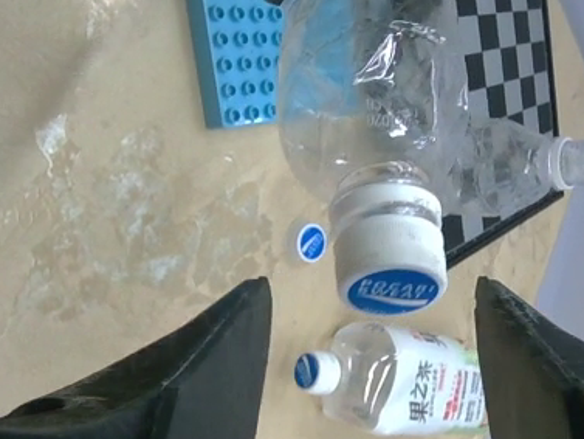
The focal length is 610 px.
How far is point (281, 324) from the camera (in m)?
0.456
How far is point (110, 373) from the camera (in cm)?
9.0
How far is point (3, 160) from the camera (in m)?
0.311
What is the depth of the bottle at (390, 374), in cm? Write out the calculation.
True span ≈ 7.9 cm
Edge pixels: (390, 328), (390, 435)
Apparent span = 435 - 328 = 107 px
Depth = focal length × true span / apparent span = 610 × 7.9 / 107 = 45.0 cm
